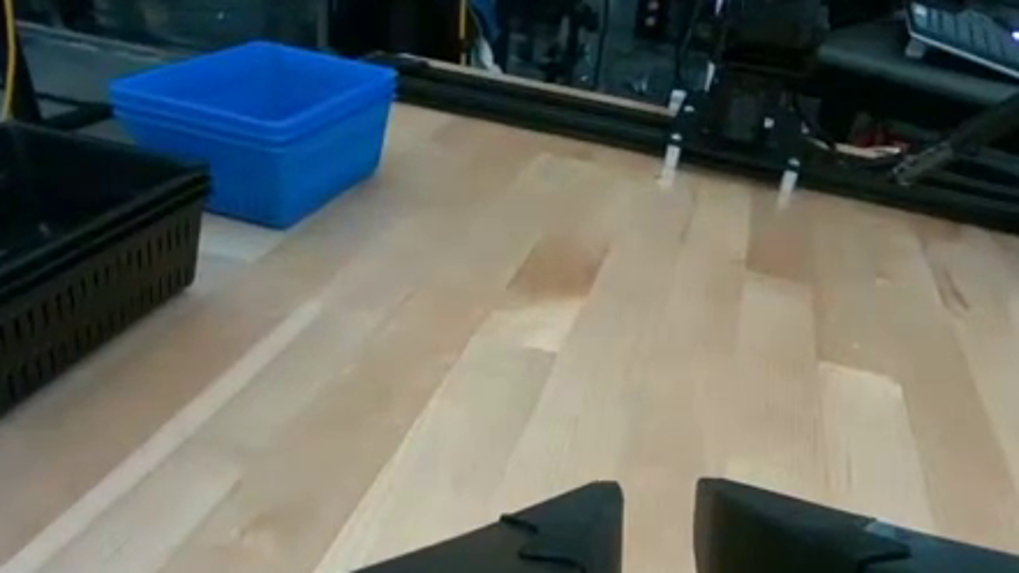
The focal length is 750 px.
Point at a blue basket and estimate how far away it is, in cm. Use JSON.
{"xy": [280, 86], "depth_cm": 54.3}
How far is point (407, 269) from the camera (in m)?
0.464
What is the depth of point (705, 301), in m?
0.492
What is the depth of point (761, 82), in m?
0.649
